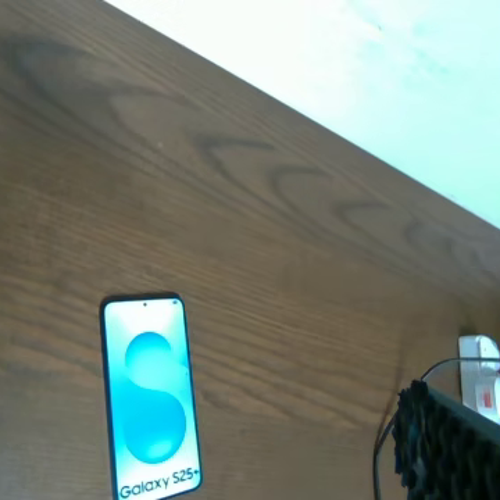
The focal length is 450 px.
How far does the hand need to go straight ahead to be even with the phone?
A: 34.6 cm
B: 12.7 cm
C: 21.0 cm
C
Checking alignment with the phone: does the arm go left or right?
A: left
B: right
A
